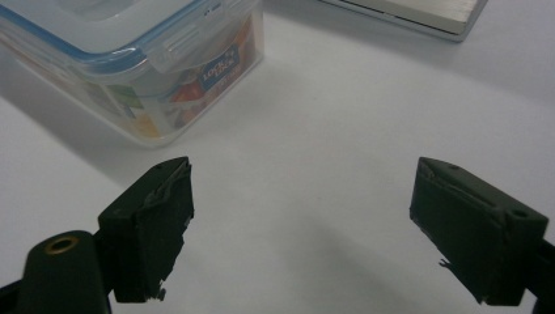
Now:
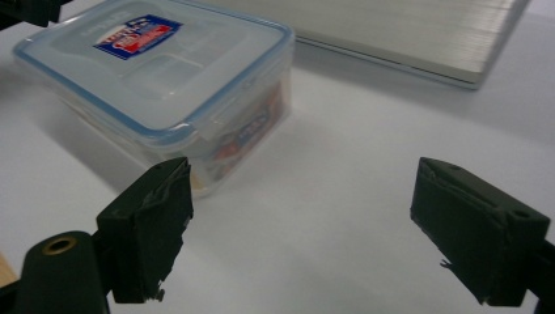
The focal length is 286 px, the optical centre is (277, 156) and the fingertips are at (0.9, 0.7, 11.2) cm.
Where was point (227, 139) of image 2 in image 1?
[187, 78]
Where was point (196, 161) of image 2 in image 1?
[151, 101]
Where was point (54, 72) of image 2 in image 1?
out of view
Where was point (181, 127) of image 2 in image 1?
[126, 51]
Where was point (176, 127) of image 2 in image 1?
[120, 51]
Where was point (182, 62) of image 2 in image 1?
out of view
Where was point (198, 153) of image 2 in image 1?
[152, 91]
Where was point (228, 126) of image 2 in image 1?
[187, 59]
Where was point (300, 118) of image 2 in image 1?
[273, 67]
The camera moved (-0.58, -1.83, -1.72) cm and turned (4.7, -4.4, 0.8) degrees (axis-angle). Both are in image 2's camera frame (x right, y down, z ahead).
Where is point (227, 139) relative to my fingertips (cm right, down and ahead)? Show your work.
In image 1: (187, 78)
Lens distortion: small
Corrected for the turn = (187, 78) rotated by (-4.7, 4.4, -0.8) degrees = (211, 105)
Parallax in y = 105 - 139 = -34 px
Pixels from centre = 105 - 156 = -51 px
Depth = (focal length × move down - pixels from centre × move ahead) / parallax = (286 × (-1.83) - (-51) × (-1.72)) / (-34) = (-523.38 - 87.72) / (-34) = -611.1 / (-34) = 18.0 cm
Right of the camera = (x - centre x) × depth / focal length = (227 - 277) × 18.0 / 286 = -3.1 cm
Down from the camera = (y - centre y) × depth / focal length = (139 - 156) × 18.0 / 286 = -1.1 cm
From the fingertips = (right, down, depth) - fingertips = (-3.1, -1.1, 18.0) - (0.9, 0.7, 11.2) = (-4.0, -1.8, 6.8) cm
If I closed now, would that point be between the fingertips? no
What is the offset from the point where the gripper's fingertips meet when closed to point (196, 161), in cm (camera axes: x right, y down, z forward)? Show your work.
In image 1: (151, 101)
Lens distortion: small
Corrected for the turn = (151, 101) rotated by (-4.7, 4.4, -0.8) degrees = (177, 128)
Parallax in y = 128 - 161 = -33 px
Pixels from centre = 128 - 156 = -28 px
Depth = (focal length × move down - pixels from centre × move ahead) / parallax = (286 × (-1.83) - (-28) × (-1.72)) / (-33) = (-523.38 - 48.16) / (-33) = -571.54 / (-33) = 17.3 cm
Right of the camera = (x - centre x) × depth / focal length = (196 - 277) × 17.3 / 286 = -4.9 cm
Down from the camera = (y - centre y) × depth / focal length = (161 - 156) × 17.3 / 286 = 0.3 cm
From the fingertips = (right, down, depth) - fingertips = (-4.9, 0.3, 17.3) - (0.9, 0.7, 11.2) = (-5.8, -0.4, 6.1) cm
If I closed now, would that point be between the fingertips? no
